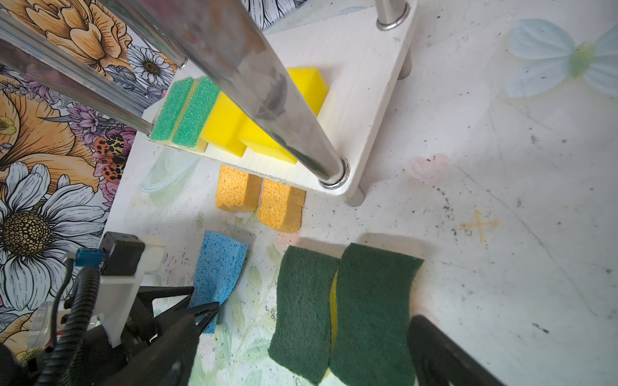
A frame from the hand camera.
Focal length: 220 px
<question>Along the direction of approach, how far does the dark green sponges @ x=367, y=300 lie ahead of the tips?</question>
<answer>7.3 centimetres</answer>
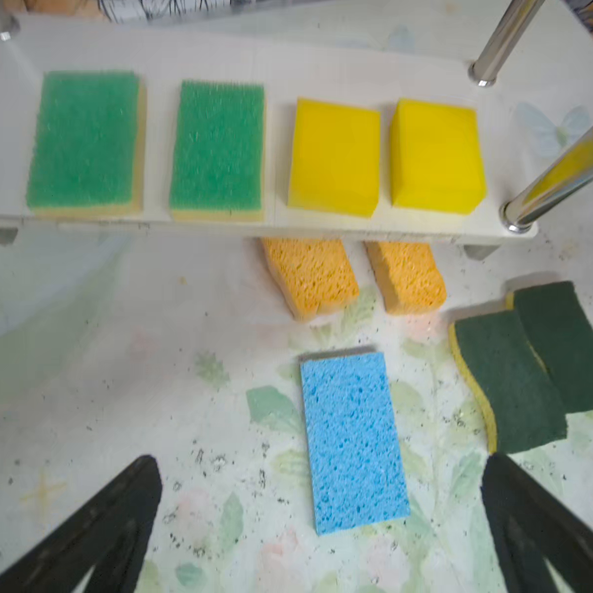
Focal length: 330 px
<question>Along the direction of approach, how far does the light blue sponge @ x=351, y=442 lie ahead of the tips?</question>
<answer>12.8 centimetres</answer>
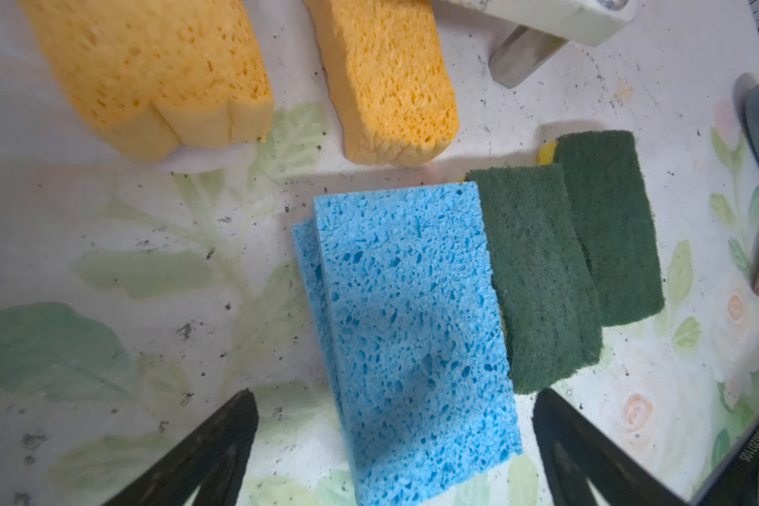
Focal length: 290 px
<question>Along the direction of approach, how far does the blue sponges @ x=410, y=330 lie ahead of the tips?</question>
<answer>3.0 centimetres</answer>
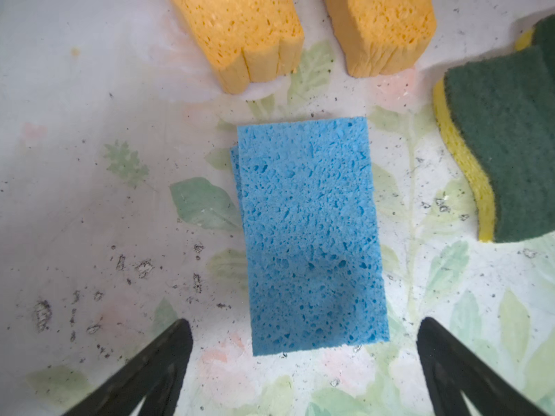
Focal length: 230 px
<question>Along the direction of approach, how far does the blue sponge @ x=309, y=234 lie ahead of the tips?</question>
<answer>4.7 centimetres</answer>
